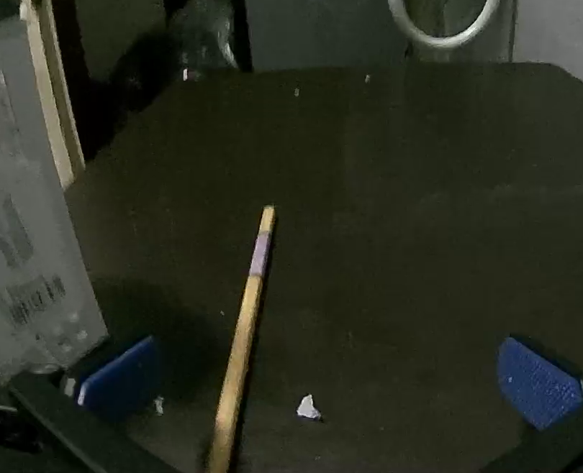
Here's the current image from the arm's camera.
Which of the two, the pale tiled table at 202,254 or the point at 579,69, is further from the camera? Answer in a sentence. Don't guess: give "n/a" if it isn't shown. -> n/a
Please identify which of the point at 225,80 and the point at 515,432 is nearest the camera. Answer in a sentence. -> Of the point at 225,80 and the point at 515,432, the one in front from the camera's view is the point at 515,432.
How far back from the lens is the chopstick at 245,343? (in centimetres) Answer in a sentence. Don't guess: give "n/a" if it isn't shown. -> The chopstick at 245,343 has a depth from the camera of 22 centimeters.
Point to the dark table. Don't guess: give "n/a" if it isn't shown. -> 538,213
